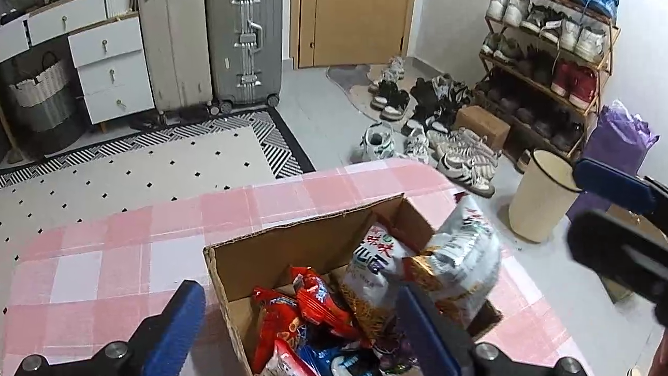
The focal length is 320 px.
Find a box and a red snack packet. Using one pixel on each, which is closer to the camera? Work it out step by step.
Box: at (487, 126), depth ≈ 124.9 cm
Red snack packet: at (317, 306), depth ≈ 24.9 cm
Compare the depths: 24.9 < 124.9
Answer: red snack packet
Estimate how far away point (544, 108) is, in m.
1.175
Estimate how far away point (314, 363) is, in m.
0.248
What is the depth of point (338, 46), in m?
2.024
